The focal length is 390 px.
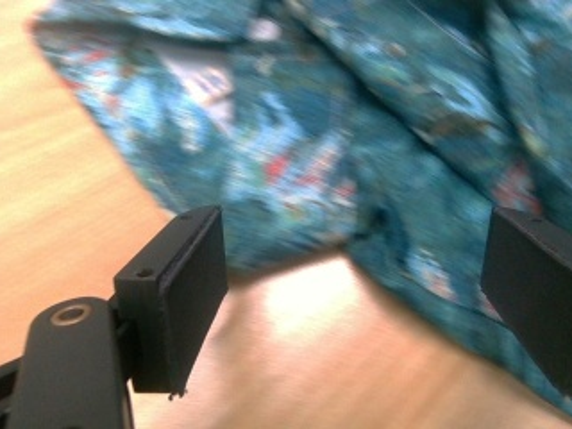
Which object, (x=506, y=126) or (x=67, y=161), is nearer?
(x=506, y=126)

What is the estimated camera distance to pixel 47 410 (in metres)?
0.050

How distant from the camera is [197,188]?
0.402ft

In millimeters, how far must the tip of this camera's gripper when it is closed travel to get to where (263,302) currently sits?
33

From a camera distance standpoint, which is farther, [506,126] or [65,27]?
[65,27]

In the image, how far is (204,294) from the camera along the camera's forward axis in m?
0.085

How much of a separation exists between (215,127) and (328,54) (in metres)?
0.054

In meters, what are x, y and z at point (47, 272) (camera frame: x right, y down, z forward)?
(-0.076, 0.019, 0.130)

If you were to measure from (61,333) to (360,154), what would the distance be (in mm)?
91

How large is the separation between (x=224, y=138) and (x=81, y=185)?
5.5cm

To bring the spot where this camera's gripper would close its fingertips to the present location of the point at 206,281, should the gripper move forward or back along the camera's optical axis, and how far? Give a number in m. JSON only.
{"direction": "back", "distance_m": 0.025}

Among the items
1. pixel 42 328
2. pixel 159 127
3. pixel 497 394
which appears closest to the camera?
pixel 42 328

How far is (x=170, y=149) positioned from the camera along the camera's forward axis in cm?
13.4

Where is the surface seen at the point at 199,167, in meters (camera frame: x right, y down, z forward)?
(-0.027, -0.015, 0.127)

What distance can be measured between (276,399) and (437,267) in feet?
0.186

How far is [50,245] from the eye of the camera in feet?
0.441

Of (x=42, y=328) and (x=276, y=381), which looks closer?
(x=42, y=328)

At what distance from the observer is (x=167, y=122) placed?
0.463 ft

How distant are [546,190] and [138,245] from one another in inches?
5.06

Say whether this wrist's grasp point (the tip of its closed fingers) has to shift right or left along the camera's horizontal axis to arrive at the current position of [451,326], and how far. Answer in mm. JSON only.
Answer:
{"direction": "right", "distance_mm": 28}

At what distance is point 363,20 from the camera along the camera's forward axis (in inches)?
5.94

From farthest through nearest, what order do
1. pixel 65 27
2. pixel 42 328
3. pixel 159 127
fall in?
pixel 65 27
pixel 159 127
pixel 42 328

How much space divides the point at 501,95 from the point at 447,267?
7.0 centimetres

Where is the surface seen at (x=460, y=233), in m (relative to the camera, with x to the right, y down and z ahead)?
(0.049, 0.005, 0.104)

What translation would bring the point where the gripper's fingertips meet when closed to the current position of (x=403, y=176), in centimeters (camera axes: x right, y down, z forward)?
(1.6, -1.9, 0.4)

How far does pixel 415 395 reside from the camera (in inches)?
4.07

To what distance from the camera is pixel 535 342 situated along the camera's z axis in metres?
0.072
